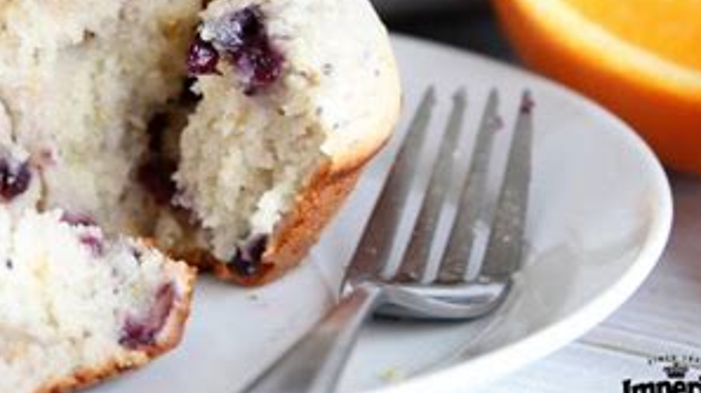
Distance between the fork tine seen at (471,196) and the muffin piece seen at (149,81) please
Answer in meters. A rough figure will do.
Somewhere around 0.05 m.
